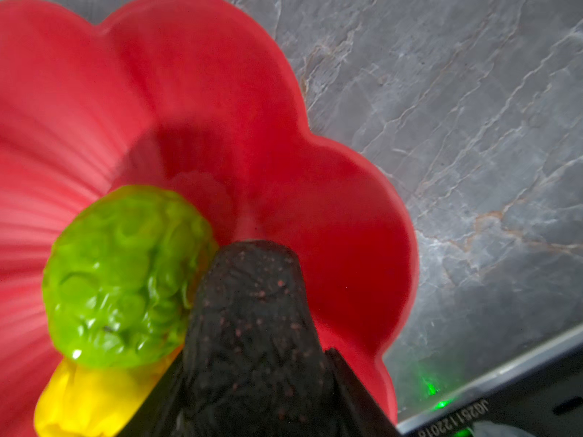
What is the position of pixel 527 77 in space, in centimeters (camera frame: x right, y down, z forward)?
(11.3, -6.4, 13.4)

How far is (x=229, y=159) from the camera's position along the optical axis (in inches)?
5.18

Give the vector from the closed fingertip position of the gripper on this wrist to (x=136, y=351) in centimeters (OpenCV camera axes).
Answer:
(-4.9, -0.1, -0.3)

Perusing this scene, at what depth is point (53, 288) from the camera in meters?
0.085

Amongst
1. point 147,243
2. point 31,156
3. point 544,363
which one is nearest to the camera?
point 147,243

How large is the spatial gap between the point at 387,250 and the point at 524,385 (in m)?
0.133

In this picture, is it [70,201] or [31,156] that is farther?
[70,201]

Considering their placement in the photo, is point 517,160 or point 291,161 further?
point 517,160

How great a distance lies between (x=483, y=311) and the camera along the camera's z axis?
0.155m

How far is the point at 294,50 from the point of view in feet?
0.429

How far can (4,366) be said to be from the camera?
0.422ft

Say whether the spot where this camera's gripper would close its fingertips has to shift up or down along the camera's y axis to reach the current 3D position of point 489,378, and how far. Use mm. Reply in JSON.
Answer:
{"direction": "down", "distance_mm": 39}

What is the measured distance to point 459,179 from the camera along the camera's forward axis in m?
0.143

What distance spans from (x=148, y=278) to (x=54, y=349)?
0.429 feet

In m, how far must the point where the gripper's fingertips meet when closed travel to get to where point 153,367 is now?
0.050

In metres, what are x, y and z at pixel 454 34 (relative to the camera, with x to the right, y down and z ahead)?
(0.079, -0.085, 0.131)

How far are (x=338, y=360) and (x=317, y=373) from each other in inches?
0.65

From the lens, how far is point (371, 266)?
10.7 centimetres

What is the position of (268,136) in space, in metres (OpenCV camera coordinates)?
(-0.011, -0.033, 0.106)

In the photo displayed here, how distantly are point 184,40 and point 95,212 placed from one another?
7.4 cm

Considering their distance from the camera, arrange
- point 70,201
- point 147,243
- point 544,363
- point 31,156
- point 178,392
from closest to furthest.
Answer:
point 178,392 < point 147,243 < point 31,156 < point 70,201 < point 544,363

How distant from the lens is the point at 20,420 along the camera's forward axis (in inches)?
4.89

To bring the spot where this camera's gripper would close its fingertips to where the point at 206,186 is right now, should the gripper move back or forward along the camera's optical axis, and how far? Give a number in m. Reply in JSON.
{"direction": "forward", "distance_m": 0.048}

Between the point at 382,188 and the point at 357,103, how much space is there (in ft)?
0.214

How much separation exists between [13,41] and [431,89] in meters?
0.190

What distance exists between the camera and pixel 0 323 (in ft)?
0.420

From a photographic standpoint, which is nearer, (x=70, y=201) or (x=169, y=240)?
(x=169, y=240)
